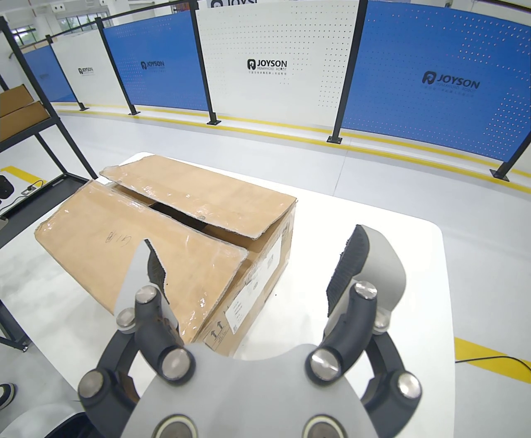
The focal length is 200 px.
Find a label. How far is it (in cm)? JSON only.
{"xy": [237, 312], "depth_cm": 23.5}
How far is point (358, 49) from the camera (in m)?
1.516
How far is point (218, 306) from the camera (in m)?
0.194
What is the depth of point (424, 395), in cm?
25.2
